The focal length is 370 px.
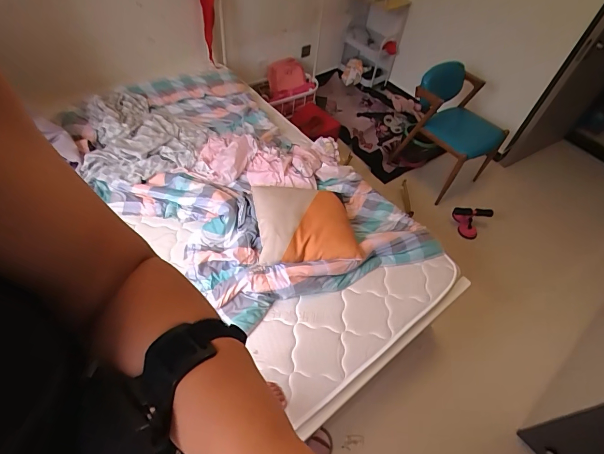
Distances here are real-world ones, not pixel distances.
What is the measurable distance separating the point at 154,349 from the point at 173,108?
209.3 cm

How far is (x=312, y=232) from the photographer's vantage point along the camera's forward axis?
4.708 ft

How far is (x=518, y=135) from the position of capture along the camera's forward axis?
229.8 centimetres

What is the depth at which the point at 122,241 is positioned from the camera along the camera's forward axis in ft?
0.948

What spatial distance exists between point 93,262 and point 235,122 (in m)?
1.790

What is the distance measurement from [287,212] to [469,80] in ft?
4.469

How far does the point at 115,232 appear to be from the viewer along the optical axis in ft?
0.936

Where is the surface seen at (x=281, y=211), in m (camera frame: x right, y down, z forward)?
(-0.084, -0.065, 1.520)

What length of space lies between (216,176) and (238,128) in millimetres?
392

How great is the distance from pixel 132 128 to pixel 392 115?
181.5 cm

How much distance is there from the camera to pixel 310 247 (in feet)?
4.633

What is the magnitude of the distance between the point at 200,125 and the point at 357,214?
0.945 meters

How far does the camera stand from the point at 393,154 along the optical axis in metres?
2.418

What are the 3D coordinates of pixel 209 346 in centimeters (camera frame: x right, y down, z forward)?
(-5.9, 7.6, 23.6)

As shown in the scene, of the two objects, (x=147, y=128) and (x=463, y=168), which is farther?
(x=463, y=168)

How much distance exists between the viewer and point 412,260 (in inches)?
61.14

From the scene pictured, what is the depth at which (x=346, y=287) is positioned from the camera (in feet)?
4.738

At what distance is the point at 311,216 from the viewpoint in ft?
4.766

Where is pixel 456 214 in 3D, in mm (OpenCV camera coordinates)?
(912, -76, 2186)

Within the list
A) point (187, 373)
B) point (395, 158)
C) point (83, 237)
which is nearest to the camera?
point (187, 373)

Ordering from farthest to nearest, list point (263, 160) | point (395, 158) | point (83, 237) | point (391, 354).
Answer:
point (395, 158) > point (263, 160) > point (391, 354) > point (83, 237)

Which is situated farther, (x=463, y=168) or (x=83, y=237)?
(x=463, y=168)

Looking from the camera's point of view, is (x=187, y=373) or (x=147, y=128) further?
(x=147, y=128)
